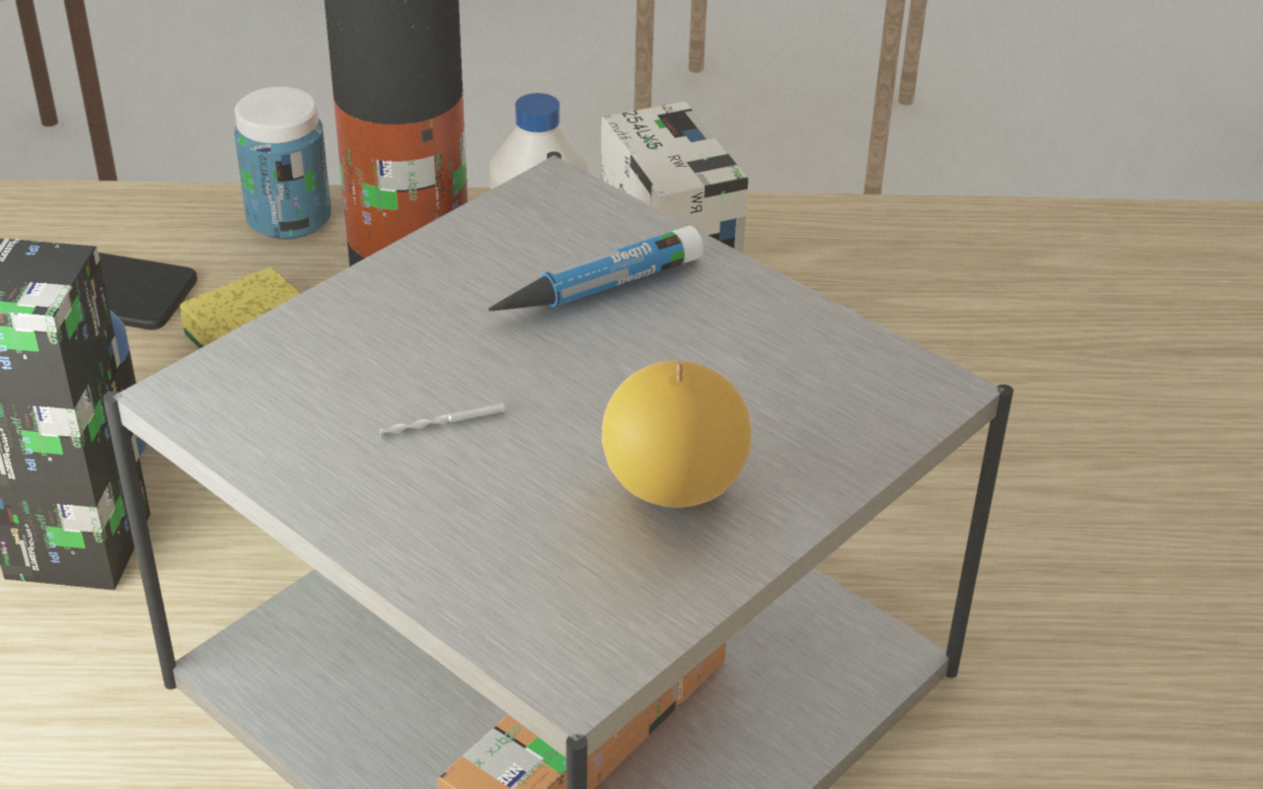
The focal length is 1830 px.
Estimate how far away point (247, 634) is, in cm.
104.4
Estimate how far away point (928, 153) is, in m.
3.08
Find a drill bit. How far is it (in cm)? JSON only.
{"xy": [447, 418], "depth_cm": 88.8}
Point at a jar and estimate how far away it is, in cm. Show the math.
Location: (282, 163)
Opposite edges: (272, 87), (292, 237)
Size in pixels = sqrt((292 - 272)**2 + (237 - 87)**2) = 151 px
Actual size ~ 11.2 cm
Depth = focal length * actual size / size in pixels = 1830 * 11.2 / 151 = 135.7 cm
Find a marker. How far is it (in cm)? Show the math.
Location: (608, 270)
Opposite edges: (488, 309), (701, 239)
Size in pixels = sqrt((701 - 488)**2 + (309 - 239)**2) = 224 px
Actual size ~ 12.6 cm
Depth = focal length * actual size / size in pixels = 1830 * 12.6 / 224 = 102.9 cm
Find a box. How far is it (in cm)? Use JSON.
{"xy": [59, 420], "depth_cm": 100.6}
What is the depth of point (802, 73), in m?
3.28
